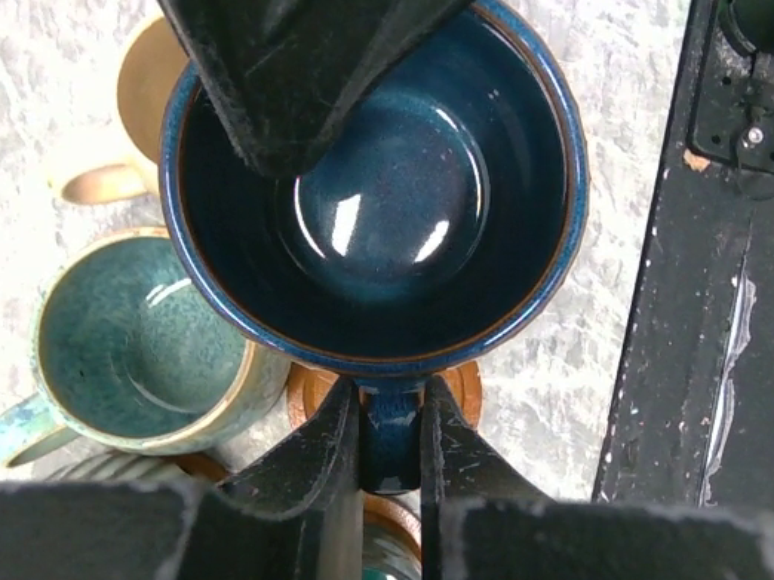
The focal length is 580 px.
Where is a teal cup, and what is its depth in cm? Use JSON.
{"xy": [141, 373], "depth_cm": 30.6}
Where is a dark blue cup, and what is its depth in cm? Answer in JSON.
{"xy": [386, 266], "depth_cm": 14.4}
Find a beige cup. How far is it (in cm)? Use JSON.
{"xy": [98, 166], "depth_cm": 25.4}
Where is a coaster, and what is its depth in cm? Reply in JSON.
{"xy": [310, 384], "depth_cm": 32.5}
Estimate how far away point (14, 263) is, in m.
0.325
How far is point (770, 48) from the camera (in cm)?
35.8
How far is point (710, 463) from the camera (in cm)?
34.9
